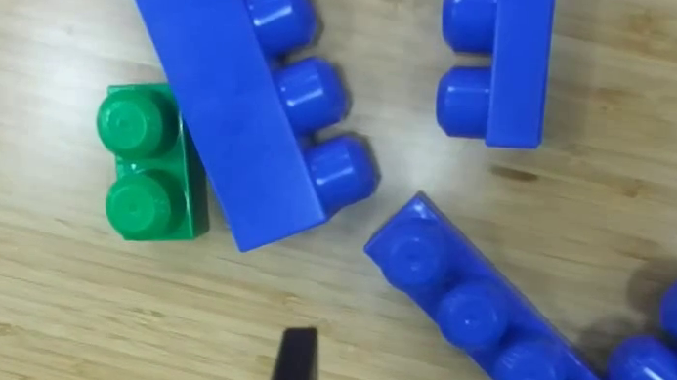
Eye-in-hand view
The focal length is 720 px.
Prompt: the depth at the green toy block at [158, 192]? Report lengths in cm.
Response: 27.1 cm

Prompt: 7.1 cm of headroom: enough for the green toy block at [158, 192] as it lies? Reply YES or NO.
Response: YES

